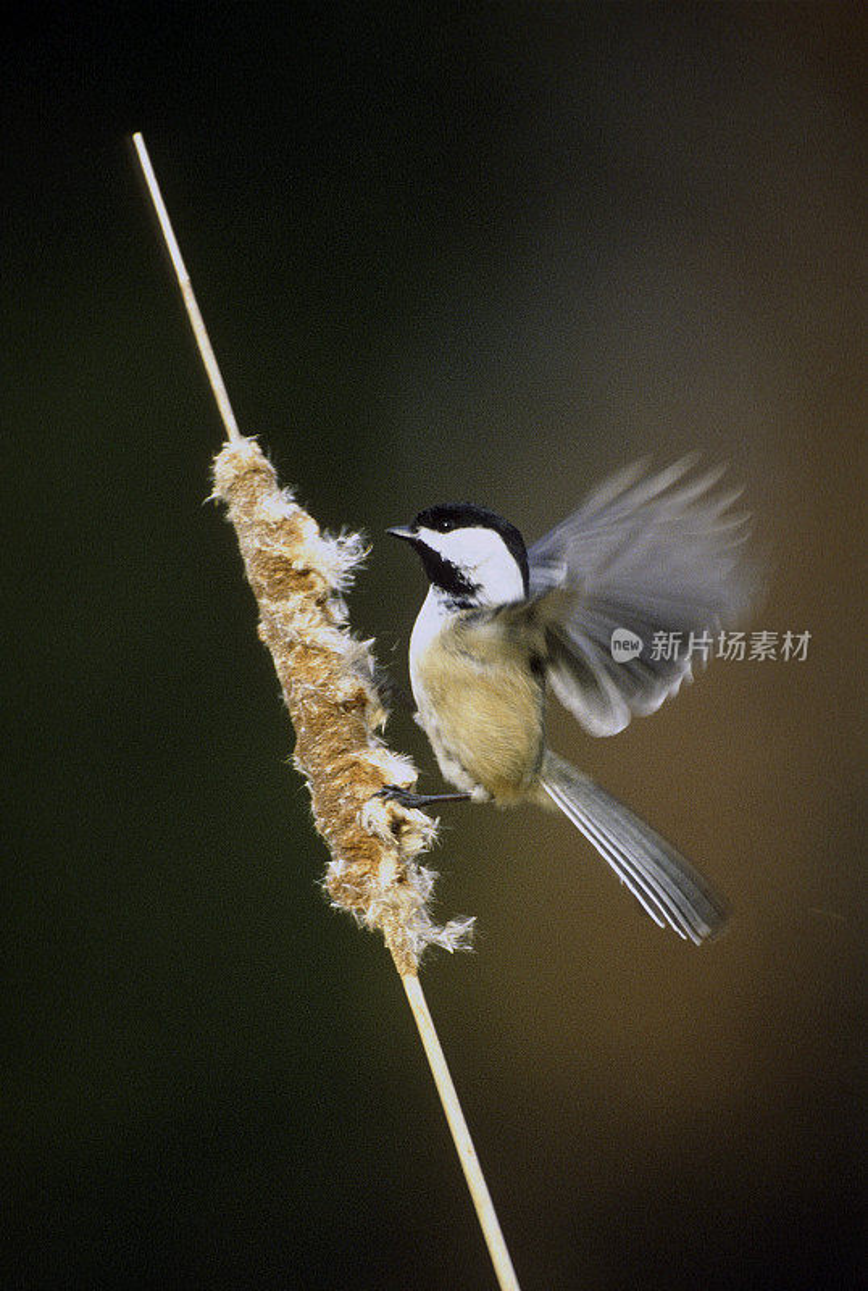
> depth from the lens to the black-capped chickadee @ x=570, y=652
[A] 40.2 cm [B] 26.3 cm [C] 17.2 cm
A
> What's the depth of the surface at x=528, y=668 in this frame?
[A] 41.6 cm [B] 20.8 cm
A
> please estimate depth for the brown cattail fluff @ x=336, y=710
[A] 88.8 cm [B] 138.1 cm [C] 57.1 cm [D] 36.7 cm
D
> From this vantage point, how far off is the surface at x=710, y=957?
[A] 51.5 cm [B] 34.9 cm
A
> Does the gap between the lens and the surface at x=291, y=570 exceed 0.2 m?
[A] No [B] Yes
B
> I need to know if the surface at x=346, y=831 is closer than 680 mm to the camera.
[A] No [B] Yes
B
